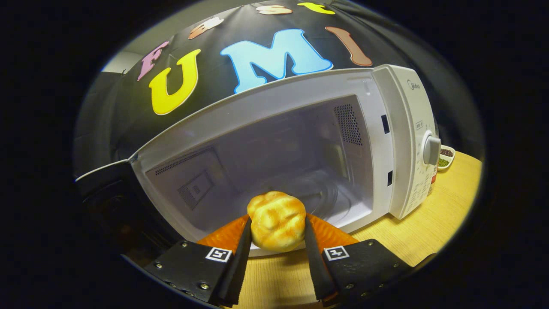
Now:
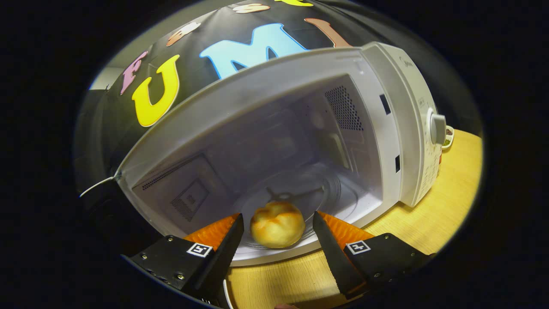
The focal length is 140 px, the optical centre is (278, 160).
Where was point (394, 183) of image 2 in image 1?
[385, 196]
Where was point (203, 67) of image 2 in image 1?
[222, 64]
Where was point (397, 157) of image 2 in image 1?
[390, 172]
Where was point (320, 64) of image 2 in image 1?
[331, 84]
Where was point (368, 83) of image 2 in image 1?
[372, 104]
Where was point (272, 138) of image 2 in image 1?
[280, 142]
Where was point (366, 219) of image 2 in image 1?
[354, 225]
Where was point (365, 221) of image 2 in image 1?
[353, 227]
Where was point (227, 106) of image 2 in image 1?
[248, 114]
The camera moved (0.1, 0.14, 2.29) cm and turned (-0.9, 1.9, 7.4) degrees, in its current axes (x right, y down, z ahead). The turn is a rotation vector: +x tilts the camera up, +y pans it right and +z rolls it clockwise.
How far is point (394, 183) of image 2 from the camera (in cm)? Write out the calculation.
Same point in image 1: (385, 196)
Lens distortion: too large to triangulate
Depth by eye ≈ 13.6 cm
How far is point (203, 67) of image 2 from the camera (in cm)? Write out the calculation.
Same point in image 1: (222, 64)
Lens distortion: too large to triangulate
Depth by eye ≈ 32.5 cm
